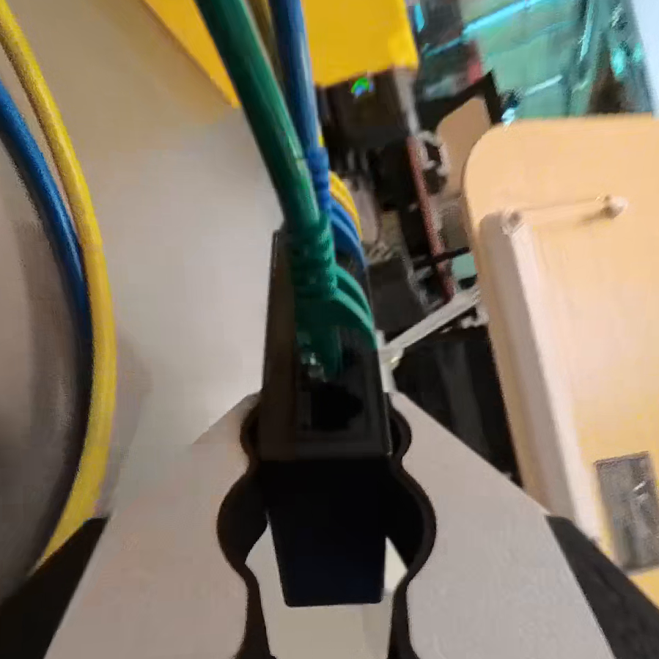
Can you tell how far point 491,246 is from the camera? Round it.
37 centimetres
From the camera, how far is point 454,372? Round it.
182 centimetres
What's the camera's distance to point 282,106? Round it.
9 centimetres
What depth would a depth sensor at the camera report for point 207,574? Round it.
8 centimetres
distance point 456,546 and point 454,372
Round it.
178 centimetres
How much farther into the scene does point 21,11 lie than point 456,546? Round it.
12 centimetres
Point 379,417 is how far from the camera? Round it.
11 centimetres
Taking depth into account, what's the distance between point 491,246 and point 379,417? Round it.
28 centimetres
